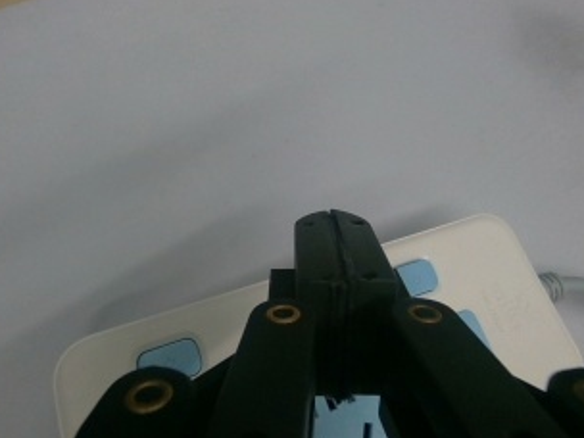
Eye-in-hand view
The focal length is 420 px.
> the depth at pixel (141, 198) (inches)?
6.8 in
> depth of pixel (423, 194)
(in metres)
0.196 m
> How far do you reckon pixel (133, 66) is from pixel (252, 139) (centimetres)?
6.7 cm
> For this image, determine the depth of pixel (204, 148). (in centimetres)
18.6 cm
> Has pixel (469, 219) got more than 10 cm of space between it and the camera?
yes
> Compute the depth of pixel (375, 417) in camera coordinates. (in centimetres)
12.1 cm
